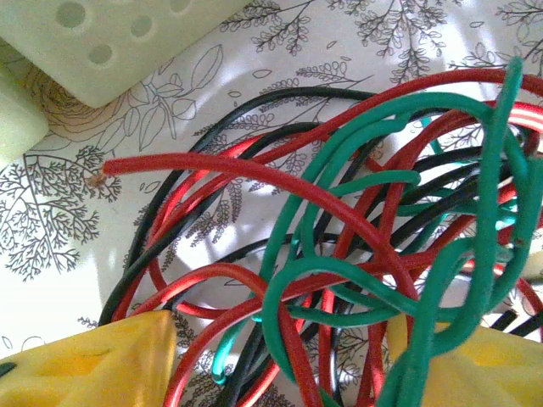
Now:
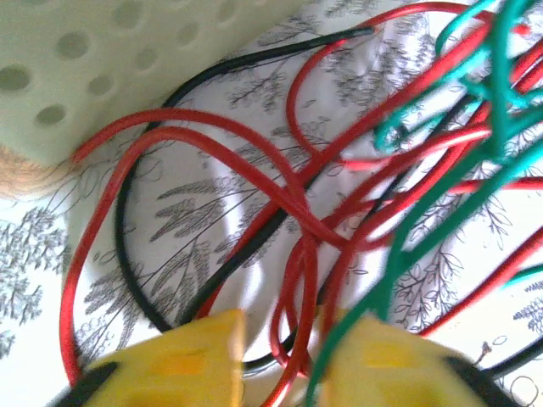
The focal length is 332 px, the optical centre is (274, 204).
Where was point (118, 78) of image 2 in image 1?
[155, 19]
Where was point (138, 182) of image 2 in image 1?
[175, 121]
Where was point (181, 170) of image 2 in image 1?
[213, 109]
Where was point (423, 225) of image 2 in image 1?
hidden
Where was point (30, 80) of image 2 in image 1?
[84, 16]
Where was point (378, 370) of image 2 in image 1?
on the gripper
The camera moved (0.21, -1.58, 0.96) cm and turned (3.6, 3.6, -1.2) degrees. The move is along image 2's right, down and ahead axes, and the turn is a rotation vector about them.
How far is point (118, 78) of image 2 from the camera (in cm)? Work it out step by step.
Match in image 1: (155, 19)
Lens distortion: small
Without the rotation = (155, 19) rotated by (-3.6, -3.6, 1.2) degrees = (139, 39)
Disparity in y = 39 - 78 = -39 px
Pixels from centre = 39 - 204 = -165 px
Depth = (focal length * move down - pixels from centre * move ahead) / disparity = (332 * (-1.58) - (-165) * 0.96) / (-39) = (-524.56 - (-158.4)) / (-39) = -366.16 / (-39) = 9.4 cm
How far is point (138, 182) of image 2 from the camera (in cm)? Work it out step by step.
Match in image 1: (175, 121)
Lens distortion: small
Without the rotation = (175, 121) rotated by (-3.6, -3.6, 1.2) degrees = (155, 139)
Disparity in y = 139 - 182 = -43 px
Pixels from centre = 139 - 204 = -65 px
Depth = (focal length * move down - pixels from centre * move ahead) / disparity = (332 * (-1.58) - (-65) * 0.96) / (-43) = (-524.56 - (-62.4)) / (-43) = -462.16 / (-43) = 10.7 cm
